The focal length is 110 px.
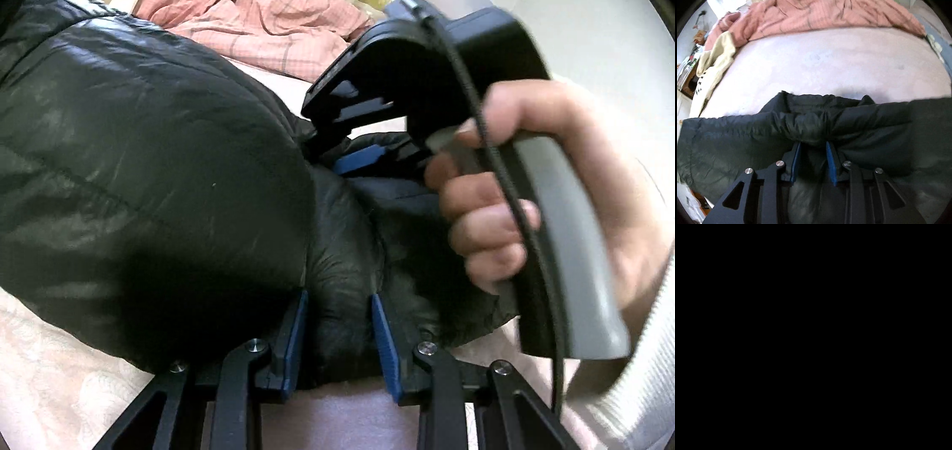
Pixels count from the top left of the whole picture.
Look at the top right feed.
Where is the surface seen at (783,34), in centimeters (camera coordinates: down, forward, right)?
(-30.3, 29.6, -11.5)

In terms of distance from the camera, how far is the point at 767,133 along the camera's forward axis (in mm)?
123

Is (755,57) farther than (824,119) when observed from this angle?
Yes

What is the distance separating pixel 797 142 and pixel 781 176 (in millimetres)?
49

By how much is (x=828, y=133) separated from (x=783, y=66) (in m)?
0.194

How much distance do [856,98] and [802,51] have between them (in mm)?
180

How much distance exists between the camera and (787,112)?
0.475 feet

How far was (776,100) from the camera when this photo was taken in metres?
0.155

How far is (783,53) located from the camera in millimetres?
243

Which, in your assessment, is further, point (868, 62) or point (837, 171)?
point (868, 62)

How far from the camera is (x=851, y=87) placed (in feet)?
0.522

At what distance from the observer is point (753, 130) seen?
0.127 meters

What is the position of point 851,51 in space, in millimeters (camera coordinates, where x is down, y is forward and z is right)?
(-144, 192, 82)

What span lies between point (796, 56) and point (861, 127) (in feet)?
0.713

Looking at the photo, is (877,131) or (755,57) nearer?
(877,131)

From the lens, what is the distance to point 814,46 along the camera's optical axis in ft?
0.729

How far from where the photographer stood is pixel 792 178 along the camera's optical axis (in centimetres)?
6.5

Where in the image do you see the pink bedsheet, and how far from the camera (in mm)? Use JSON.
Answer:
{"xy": [814, 60], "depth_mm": 203}
